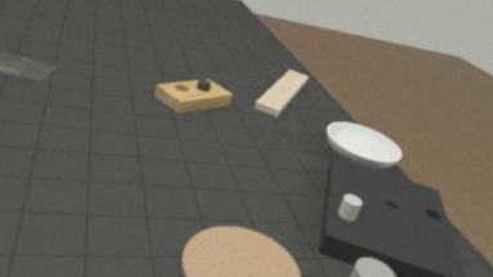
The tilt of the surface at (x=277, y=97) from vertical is 89 degrees.
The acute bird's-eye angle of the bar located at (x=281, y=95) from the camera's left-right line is 71 degrees.
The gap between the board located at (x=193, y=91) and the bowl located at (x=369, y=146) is 0.13 m.
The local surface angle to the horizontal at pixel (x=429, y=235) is 0 degrees.
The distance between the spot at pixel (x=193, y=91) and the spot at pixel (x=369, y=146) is 0.23 m.
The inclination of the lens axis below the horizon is 26 degrees.
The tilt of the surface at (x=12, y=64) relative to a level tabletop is 0 degrees.
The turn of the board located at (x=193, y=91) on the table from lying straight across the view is 46 degrees.
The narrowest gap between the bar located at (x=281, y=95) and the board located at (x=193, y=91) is 0.03 m.
